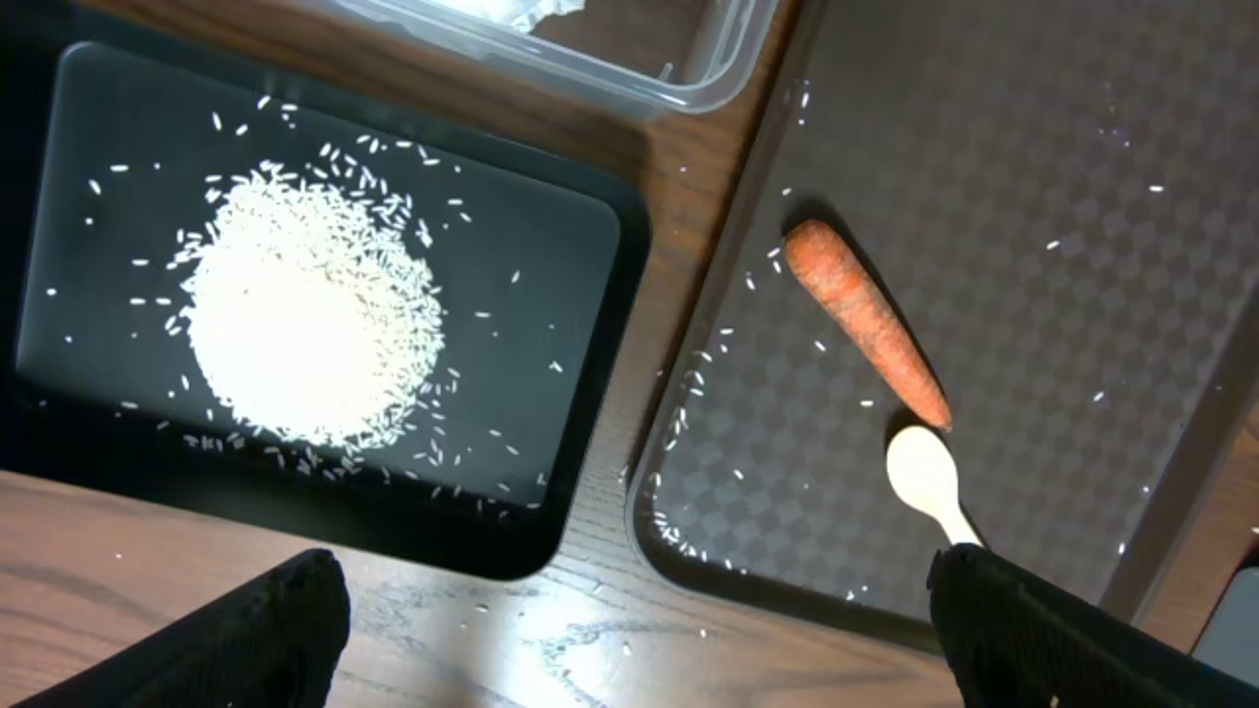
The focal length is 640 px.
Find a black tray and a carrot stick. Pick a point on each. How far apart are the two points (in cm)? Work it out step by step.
Black tray: at (115, 91), depth ≈ 27.1 cm
Carrot stick: at (833, 276), depth ≈ 29.3 cm
Offset in the image plane ≈ 32.3 cm
Depth offset = 29.3 − 27.1 = 2.2 cm
Total distance = √(offset in the image plane² + depth offset²) = √(32.3² + 2.2²) = 32.4 cm
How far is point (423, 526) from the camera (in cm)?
30.9
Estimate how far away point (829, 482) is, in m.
0.334
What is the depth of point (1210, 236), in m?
0.328
